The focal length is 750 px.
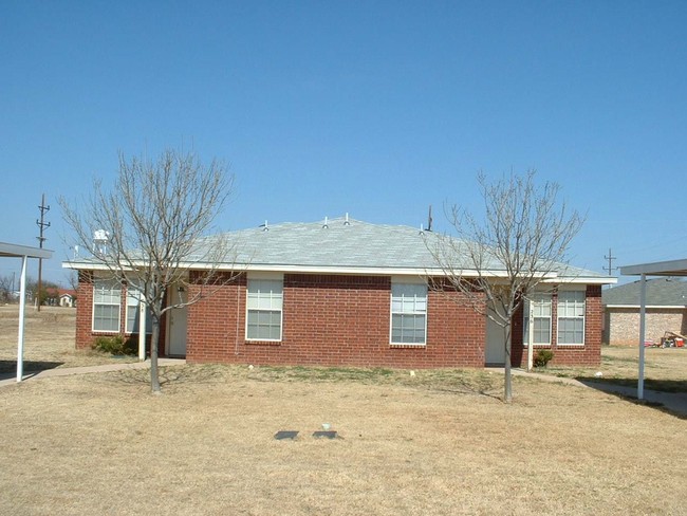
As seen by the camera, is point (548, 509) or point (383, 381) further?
point (383, 381)

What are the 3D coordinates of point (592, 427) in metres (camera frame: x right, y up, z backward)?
(3.77, -2.57, -11.38)

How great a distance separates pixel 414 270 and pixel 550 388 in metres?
4.71

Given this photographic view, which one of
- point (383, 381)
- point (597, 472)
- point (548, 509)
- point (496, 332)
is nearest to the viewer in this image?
point (548, 509)

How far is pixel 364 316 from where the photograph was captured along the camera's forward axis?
63.1 feet

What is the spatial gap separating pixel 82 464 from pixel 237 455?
1758 mm

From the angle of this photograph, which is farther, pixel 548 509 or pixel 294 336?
pixel 294 336

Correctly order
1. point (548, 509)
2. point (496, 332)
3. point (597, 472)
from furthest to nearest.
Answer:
point (496, 332) → point (597, 472) → point (548, 509)

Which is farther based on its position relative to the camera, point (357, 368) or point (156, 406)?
point (357, 368)

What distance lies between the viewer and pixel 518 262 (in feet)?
44.7

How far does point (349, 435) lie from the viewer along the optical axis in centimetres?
1034

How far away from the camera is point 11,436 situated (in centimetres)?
984

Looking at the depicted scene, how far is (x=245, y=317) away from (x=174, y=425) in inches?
333

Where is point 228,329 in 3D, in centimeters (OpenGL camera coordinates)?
(-293, -182, -1920)

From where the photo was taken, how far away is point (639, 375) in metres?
14.6

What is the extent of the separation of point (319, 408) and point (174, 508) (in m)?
5.69

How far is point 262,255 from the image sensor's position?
65.8 ft

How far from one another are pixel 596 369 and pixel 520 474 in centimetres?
1348

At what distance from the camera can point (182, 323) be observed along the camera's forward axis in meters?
21.5

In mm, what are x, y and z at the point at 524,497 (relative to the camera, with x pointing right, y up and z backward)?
(1804, -2383, -7477)

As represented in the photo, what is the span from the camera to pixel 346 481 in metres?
7.89

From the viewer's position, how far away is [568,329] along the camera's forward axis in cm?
2111

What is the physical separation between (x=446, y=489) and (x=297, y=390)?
23.3ft
